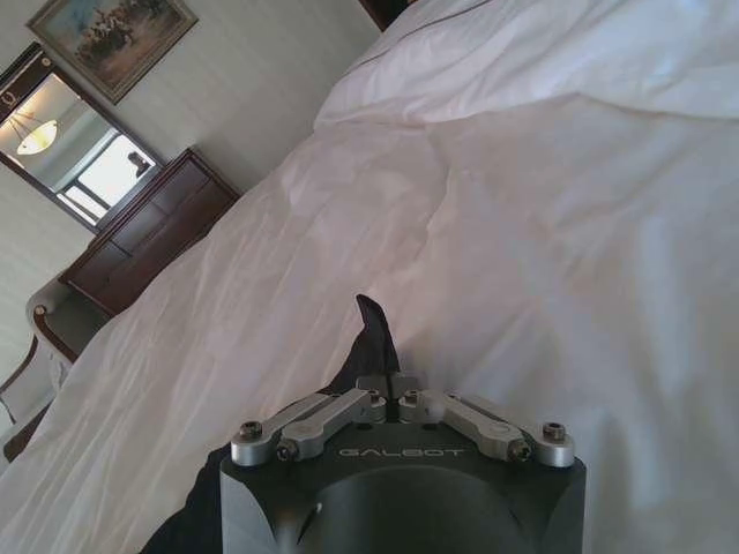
Question: Give the depth of the point at (23, 397) relative to the camera. [centimeters] Roughly is fine. Leave out the unit.
Answer: 315

Question: Check whether the distance from the camera to the point at (166, 82) is below 150 centimeters. Reply YES or NO.
Answer: NO

Question: Quick one: depth of the point at (629, 82)? [centimeters] Roughly is fine. Leave out the unit.
Answer: 33

Question: So how much further back is the point at (65, 193) than the point at (200, 257), then? [centimeters] Roughly is fine. Leave out the unit.
Answer: 176

Question: does the point at (517, 28) sit further than 20 centimeters away from the lens
Reply YES or NO.
Answer: YES

